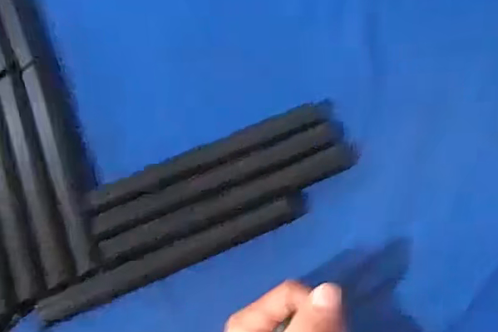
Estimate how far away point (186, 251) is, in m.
0.45
